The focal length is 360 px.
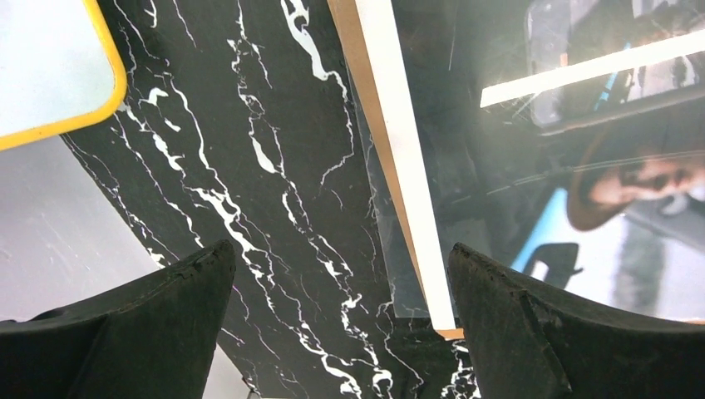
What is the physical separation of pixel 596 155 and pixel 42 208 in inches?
15.32

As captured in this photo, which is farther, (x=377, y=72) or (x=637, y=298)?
(x=637, y=298)

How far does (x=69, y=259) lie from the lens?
291mm

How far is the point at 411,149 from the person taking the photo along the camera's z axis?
210 millimetres

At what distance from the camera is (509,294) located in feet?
0.307

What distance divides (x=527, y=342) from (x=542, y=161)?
0.143 meters

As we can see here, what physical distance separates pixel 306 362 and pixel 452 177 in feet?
0.808

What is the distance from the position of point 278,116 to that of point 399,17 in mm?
89

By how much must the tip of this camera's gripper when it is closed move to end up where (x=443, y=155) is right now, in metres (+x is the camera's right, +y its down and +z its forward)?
(0.059, -0.045, 0.058)

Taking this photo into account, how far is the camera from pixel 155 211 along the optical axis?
284 mm

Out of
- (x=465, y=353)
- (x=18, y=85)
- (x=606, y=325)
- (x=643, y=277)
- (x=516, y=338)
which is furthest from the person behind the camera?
(x=465, y=353)

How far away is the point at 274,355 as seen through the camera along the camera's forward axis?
0.361 meters

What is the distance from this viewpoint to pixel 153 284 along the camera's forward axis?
94 millimetres

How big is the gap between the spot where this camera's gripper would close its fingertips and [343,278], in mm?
139

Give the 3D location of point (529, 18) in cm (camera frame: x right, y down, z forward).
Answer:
(8.5, -8.5, 16.4)

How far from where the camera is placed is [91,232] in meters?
0.307

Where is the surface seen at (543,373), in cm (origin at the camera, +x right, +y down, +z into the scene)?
(4.3, 3.7, 7.8)

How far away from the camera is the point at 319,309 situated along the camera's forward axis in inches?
12.16

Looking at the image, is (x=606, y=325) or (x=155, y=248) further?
(x=155, y=248)

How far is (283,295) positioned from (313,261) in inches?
2.11

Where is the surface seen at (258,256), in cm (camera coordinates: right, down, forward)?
(-7.0, 4.3, 28.9)

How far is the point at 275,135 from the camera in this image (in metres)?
0.227

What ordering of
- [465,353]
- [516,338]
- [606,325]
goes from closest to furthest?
1. [606,325]
2. [516,338]
3. [465,353]

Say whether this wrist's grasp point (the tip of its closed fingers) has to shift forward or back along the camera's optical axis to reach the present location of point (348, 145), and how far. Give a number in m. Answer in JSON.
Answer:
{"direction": "forward", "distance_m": 0.070}

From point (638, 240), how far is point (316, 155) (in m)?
0.201

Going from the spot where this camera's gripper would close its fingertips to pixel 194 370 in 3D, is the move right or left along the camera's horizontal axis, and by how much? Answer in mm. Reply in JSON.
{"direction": "left", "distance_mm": 44}
